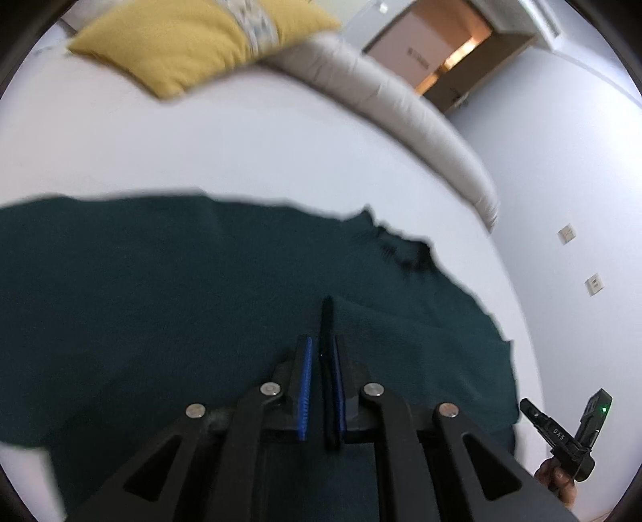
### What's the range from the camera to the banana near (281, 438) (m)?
I can't spot any banana.

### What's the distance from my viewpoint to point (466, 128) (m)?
1.450 m

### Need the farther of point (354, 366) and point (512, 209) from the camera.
point (512, 209)

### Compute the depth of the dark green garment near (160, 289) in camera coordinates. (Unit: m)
0.101 m

